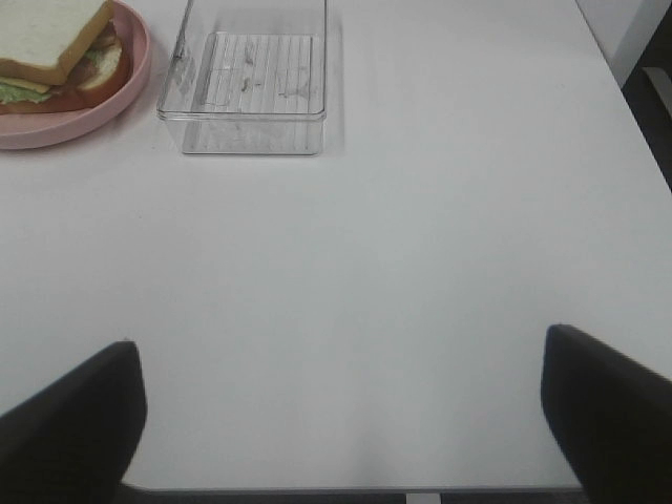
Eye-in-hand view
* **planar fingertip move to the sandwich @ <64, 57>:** left 22.5 centimetres, up 5.1 centimetres
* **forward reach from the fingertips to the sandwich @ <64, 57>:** 38.2 centimetres
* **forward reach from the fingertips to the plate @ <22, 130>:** 35.8 centimetres
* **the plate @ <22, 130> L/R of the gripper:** left
